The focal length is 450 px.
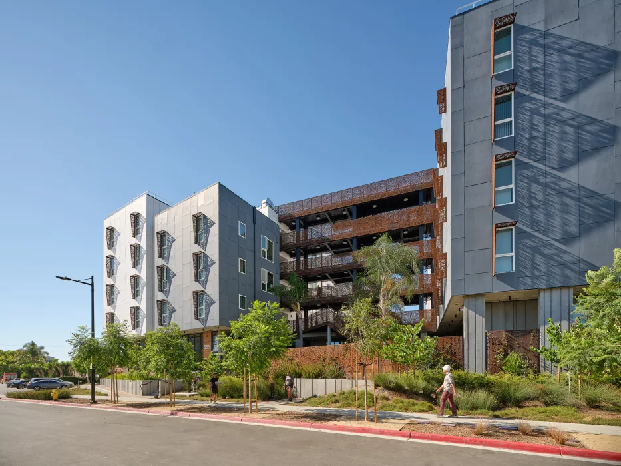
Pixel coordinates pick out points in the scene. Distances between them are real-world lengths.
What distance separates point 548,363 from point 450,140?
1141 centimetres

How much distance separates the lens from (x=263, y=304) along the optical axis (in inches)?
707

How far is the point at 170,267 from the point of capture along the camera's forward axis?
41.3 meters

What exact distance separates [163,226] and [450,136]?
95.6 feet

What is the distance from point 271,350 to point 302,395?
6.13 meters

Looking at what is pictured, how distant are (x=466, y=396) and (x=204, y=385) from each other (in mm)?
16902

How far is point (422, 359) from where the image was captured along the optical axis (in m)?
19.8

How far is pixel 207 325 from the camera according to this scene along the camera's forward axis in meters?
36.7

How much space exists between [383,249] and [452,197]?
11.2m

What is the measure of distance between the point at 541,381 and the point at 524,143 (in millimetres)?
10606

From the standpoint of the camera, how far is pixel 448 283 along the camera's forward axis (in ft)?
77.2

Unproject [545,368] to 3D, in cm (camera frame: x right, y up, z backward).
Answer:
(1017, -586, -1948)

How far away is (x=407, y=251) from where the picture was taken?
32844mm

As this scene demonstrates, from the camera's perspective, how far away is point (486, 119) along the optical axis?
72.9ft

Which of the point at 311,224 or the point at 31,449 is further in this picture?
the point at 311,224

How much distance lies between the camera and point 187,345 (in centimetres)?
2212

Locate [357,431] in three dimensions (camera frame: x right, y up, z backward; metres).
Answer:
(1.36, -5.71, -12.98)

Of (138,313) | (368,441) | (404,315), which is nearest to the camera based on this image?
(368,441)

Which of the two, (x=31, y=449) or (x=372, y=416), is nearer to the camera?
(x=31, y=449)

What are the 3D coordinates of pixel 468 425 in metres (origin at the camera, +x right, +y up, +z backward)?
(4.51, -5.51, -12.87)

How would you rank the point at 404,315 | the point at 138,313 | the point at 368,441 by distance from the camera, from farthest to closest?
the point at 138,313 > the point at 404,315 > the point at 368,441

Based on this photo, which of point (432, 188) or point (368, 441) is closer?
point (368, 441)

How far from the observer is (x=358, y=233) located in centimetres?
4138
